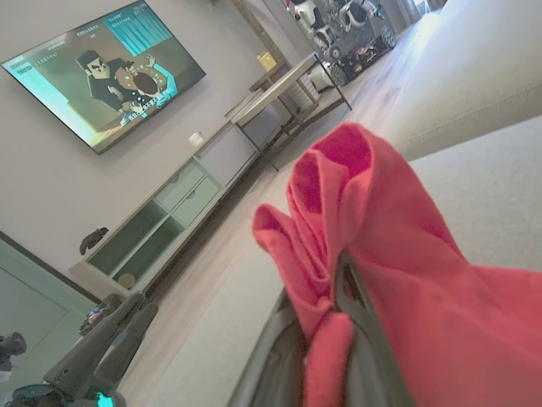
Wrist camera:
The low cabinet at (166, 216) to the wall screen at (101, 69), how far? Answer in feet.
Around 4ft.

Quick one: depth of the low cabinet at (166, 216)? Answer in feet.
Around 8ft.

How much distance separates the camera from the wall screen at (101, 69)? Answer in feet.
Around 8ft.

